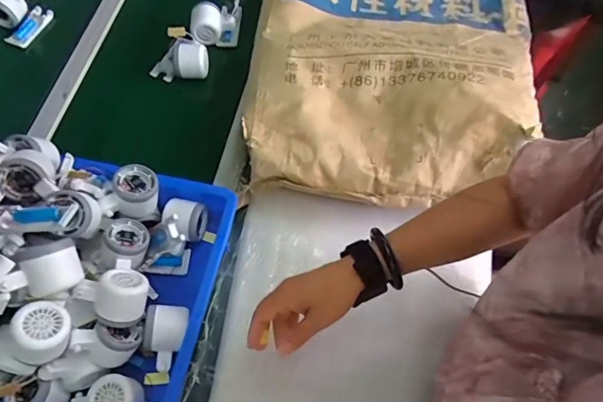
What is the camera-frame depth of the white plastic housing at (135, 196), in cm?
58.4
